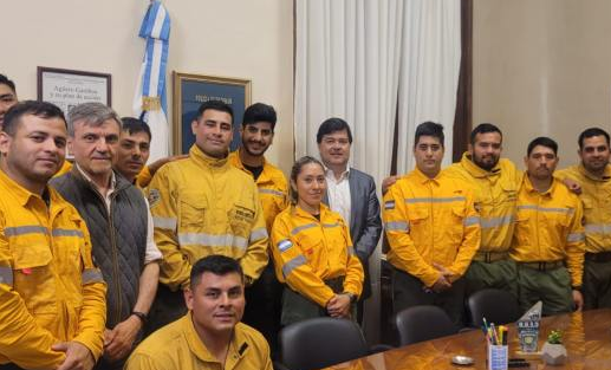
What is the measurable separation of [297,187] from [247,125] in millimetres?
479

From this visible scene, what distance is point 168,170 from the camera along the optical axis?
10.6ft

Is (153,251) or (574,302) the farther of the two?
(574,302)

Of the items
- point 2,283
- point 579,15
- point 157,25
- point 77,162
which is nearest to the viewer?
point 2,283

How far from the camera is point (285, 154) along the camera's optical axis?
4.56 metres

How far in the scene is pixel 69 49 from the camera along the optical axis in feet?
11.7

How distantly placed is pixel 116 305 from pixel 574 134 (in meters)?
4.73

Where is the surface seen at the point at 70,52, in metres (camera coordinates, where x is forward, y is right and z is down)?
(3.56, -1.30, -0.73)

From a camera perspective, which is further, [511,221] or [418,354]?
[511,221]

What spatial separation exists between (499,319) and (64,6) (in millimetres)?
3083

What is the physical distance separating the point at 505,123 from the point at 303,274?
11.7ft

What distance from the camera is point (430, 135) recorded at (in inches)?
159

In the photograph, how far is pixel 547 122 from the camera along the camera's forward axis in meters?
6.09

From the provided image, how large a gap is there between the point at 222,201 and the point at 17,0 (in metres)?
1.54

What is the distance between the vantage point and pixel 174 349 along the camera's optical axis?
7.30ft

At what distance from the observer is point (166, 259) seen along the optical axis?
302cm

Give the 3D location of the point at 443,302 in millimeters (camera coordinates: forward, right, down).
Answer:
(4091, 878, 742)

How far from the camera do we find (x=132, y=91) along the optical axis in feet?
12.5

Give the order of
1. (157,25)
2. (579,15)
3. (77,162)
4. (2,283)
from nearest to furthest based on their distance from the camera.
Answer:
(2,283) < (77,162) < (157,25) < (579,15)

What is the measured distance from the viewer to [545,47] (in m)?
6.07

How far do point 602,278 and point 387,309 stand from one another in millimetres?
1527

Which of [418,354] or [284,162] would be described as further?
[284,162]

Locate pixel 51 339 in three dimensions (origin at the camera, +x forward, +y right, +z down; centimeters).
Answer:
(209, -81, 49)
